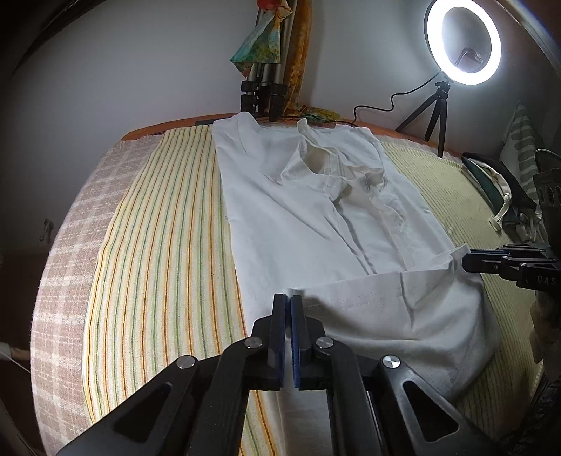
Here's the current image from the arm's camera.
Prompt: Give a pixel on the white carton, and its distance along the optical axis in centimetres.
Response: white carton not visible

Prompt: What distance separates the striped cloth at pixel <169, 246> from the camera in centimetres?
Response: 15.8

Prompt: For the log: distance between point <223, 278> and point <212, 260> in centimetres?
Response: 1.8

